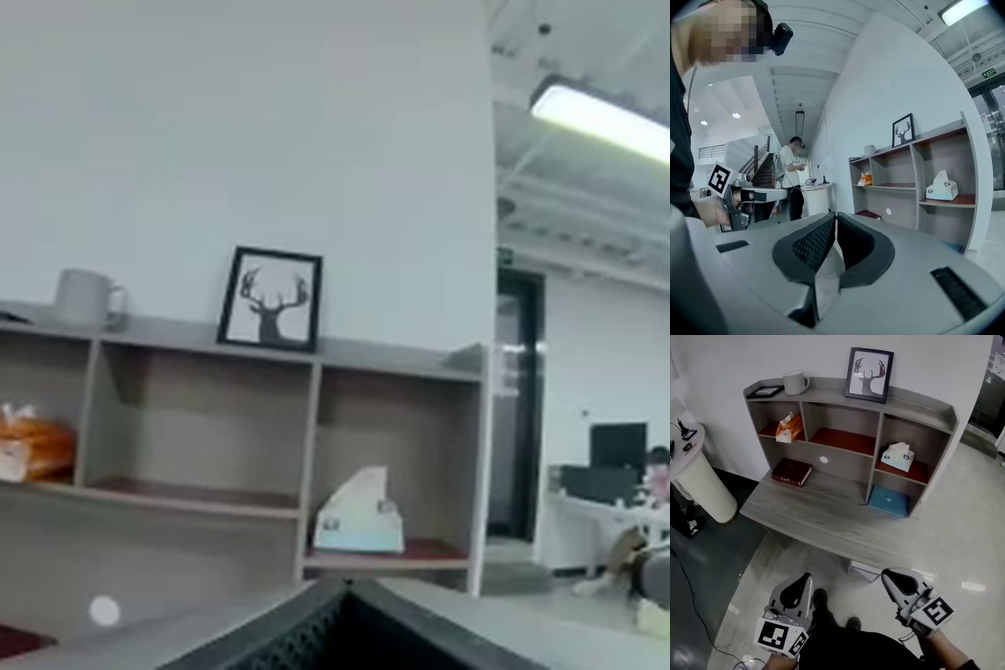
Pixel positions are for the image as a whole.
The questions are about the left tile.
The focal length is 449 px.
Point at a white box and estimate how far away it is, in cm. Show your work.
Location: (355, 516)
Opposite edges: (359, 472), (359, 552)
Size in the image = 552 - 472 = 80 px
Physical size ~ 12.1 cm
Distance from the camera = focal length * physical size / size in the image = 449 * 12.1 / 80 = 67.9 cm
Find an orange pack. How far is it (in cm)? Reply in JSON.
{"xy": [13, 451], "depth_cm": 52.8}
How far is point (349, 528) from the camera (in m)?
0.644
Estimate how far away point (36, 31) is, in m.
0.767
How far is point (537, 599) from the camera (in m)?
2.910
